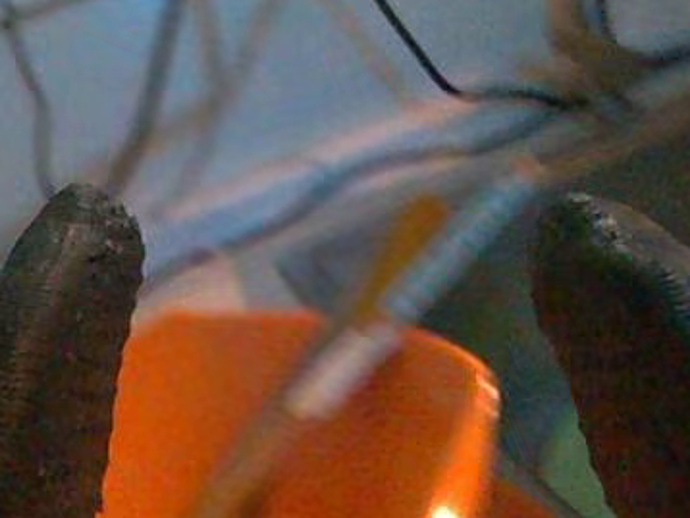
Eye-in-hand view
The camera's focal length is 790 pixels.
[INFO] sensor-to-pixel (184, 249) distance: 54 cm
[INFO] pixel (74, 224) camera depth: 9 cm
[INFO] measured depth of pixel (423, 103): 57 cm
[INFO] pixel (662, 310)/pixel (581, 118) closer to camera: Pixel (662, 310)
[INFO] pixel (228, 99) range from camera: 53 cm
